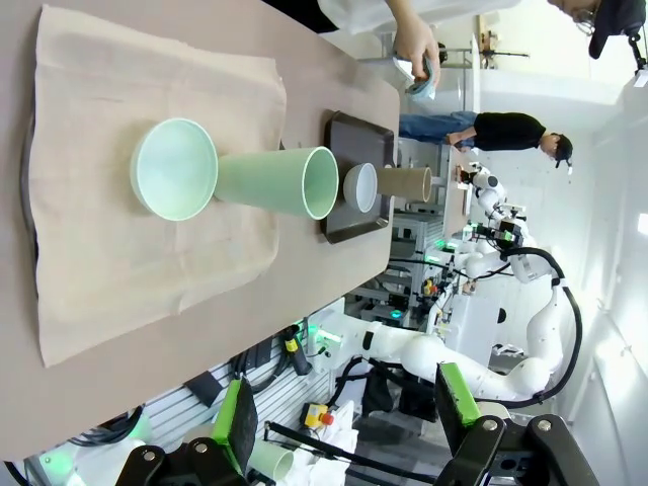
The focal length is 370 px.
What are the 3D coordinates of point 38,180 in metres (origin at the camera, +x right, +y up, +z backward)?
(-0.280, 0.070, -0.290)

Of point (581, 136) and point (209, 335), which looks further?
point (581, 136)

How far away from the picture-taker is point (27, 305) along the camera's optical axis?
0.976ft

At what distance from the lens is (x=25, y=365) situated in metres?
0.30

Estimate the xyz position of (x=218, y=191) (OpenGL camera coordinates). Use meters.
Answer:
(-0.144, 0.085, -0.512)

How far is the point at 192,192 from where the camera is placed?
45.2 cm

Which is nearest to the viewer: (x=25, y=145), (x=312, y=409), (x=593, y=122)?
(x=25, y=145)

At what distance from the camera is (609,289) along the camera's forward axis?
3.75 metres

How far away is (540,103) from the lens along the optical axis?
157.23 inches

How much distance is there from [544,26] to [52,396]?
5.54 metres

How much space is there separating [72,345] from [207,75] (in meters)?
0.41

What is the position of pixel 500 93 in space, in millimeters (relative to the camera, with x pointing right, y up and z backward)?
(2435, 2094, -4177)

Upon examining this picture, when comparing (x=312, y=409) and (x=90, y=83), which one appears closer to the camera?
(x=90, y=83)

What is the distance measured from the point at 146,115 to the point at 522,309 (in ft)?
16.27

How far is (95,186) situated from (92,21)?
19.3cm

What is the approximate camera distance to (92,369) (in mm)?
391

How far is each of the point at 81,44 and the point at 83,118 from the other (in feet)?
0.28

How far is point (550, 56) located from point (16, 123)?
533.2cm

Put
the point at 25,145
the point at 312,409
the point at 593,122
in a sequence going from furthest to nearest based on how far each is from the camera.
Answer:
the point at 593,122
the point at 312,409
the point at 25,145

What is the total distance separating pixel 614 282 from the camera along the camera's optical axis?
3661 mm

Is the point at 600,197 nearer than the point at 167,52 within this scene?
No

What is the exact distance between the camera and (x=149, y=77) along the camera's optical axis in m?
0.38

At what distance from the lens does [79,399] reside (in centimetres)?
37.1
